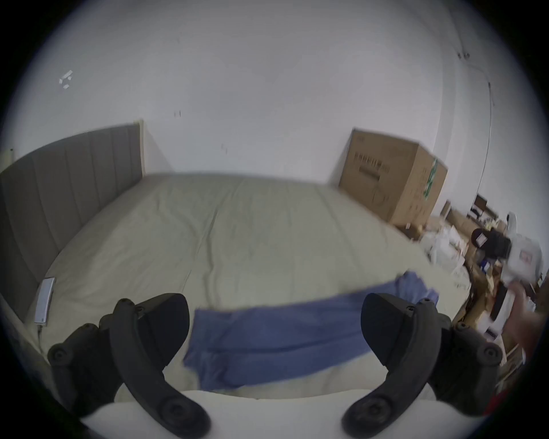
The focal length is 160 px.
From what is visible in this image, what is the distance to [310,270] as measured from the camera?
0.420 m

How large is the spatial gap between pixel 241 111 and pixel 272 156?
36.7 centimetres

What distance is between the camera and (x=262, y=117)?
903mm

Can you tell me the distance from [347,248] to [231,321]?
0.443m

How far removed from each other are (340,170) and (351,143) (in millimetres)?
242

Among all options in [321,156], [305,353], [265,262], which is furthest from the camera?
[321,156]

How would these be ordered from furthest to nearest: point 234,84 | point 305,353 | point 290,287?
1. point 234,84
2. point 290,287
3. point 305,353

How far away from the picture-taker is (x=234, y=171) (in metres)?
1.059

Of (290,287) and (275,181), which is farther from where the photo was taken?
(275,181)

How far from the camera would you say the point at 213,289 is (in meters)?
0.316

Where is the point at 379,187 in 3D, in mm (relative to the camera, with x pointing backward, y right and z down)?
(-860, 651, -206)

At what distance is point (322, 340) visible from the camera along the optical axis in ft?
0.794

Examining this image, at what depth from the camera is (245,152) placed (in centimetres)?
100.8

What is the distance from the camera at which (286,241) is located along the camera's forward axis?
513 millimetres

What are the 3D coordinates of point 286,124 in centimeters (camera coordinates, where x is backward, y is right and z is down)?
(-95.6, 7.5, -63.7)

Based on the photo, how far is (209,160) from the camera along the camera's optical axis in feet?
3.215

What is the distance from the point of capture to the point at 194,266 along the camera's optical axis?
1.175ft

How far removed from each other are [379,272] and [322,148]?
0.956m

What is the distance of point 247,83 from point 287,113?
13.00 inches

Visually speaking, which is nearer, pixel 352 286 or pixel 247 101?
pixel 352 286

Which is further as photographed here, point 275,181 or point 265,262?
point 275,181

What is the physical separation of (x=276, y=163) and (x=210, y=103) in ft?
1.983

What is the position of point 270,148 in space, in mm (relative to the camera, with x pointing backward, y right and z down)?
(-1027, -29, -484)
